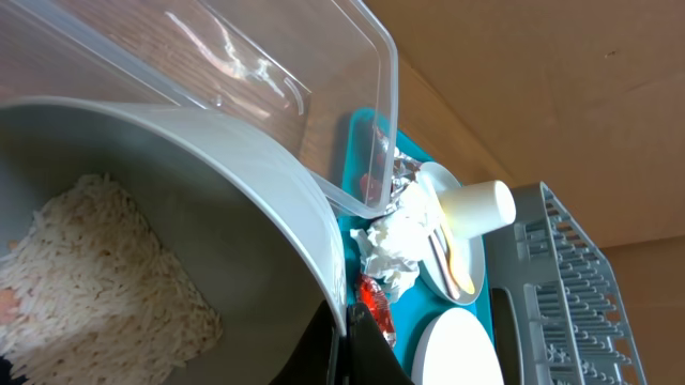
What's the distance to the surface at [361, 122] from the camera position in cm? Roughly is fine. About 29 centimeters.
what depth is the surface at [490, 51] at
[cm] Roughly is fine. About 54 centimeters.
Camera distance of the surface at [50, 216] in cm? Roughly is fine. About 11 centimeters.
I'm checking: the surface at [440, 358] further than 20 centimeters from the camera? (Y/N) Y.
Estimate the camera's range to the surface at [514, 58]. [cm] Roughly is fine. About 54 centimeters.
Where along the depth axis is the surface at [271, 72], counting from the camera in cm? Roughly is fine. About 33 centimeters.
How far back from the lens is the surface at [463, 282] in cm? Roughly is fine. About 43 centimeters.
